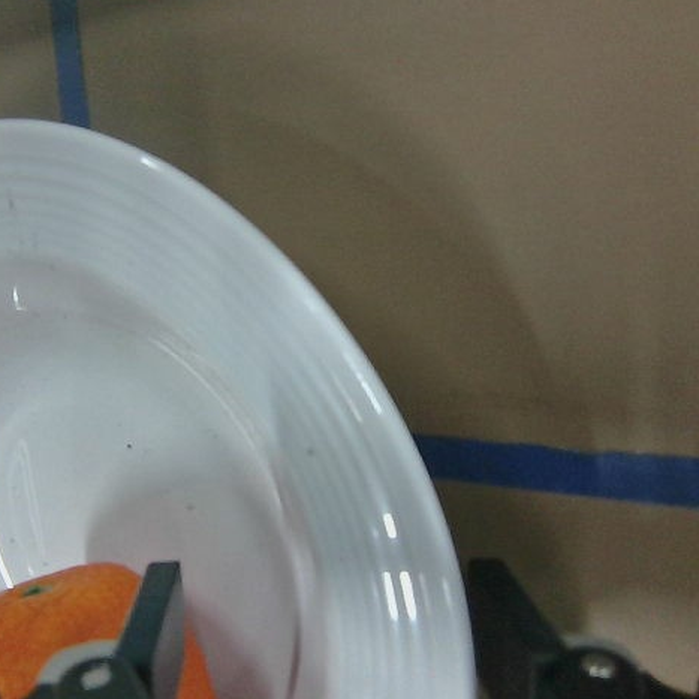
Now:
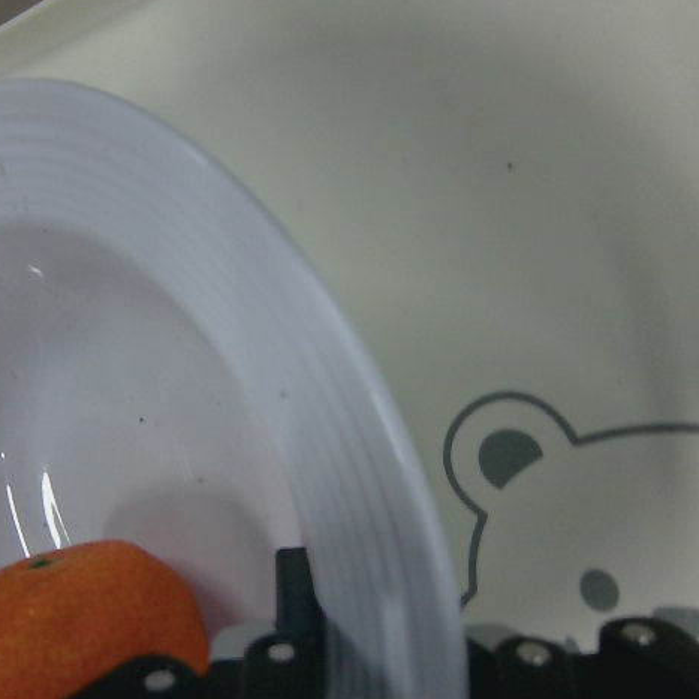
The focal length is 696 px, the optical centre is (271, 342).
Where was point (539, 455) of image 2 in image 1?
out of view
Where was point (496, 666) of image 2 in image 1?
on the gripper
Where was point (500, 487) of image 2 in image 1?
out of view
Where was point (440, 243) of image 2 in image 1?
out of view
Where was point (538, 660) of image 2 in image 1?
on the gripper
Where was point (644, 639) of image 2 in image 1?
on the gripper
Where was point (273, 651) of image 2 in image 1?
on the gripper
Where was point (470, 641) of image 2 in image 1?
on the gripper
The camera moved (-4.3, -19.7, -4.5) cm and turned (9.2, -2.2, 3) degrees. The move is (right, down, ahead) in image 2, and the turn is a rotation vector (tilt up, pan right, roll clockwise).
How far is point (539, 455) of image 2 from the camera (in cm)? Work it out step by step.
Same point in image 1: out of view, so can't triangulate
Estimated depth ≈ 18.1 cm
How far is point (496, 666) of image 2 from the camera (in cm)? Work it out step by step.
Same point in image 1: it moves with the camera, so can't triangulate
Estimated depth ≈ 10.8 cm
